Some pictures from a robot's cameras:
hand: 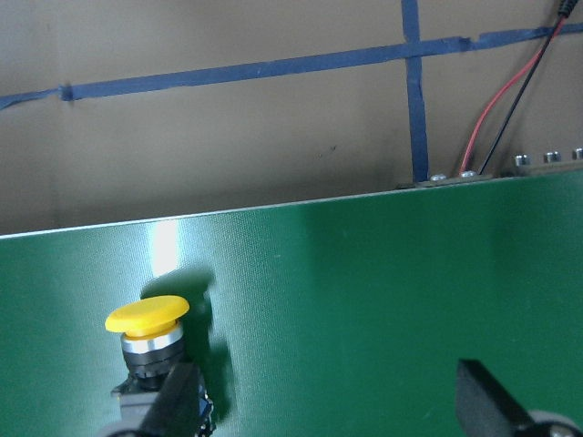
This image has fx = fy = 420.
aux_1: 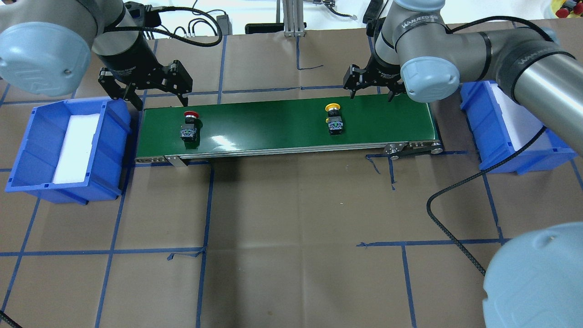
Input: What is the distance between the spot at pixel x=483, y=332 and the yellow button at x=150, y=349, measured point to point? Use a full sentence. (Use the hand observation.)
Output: distance from the spot at pixel x=483, y=332 to the yellow button at x=150, y=349 is roughly 16.5 cm
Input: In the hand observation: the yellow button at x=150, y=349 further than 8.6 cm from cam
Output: yes
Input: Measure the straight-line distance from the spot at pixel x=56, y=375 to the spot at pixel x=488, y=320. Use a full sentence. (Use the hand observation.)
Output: Taking depth into account, the spot at pixel x=56, y=375 and the spot at pixel x=488, y=320 are 23.2 cm apart.
